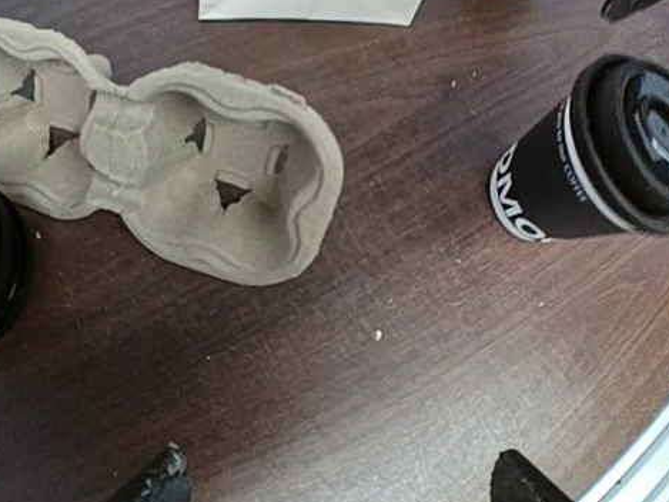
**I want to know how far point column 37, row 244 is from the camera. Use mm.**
231mm.

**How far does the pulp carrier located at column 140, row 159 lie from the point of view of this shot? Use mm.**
208mm.

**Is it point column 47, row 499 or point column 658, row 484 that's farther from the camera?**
Point column 658, row 484.

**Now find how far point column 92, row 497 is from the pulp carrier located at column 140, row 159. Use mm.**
170mm.

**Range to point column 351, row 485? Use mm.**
227mm.

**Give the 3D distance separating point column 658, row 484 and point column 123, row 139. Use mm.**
387mm.

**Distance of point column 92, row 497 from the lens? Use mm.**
200mm.

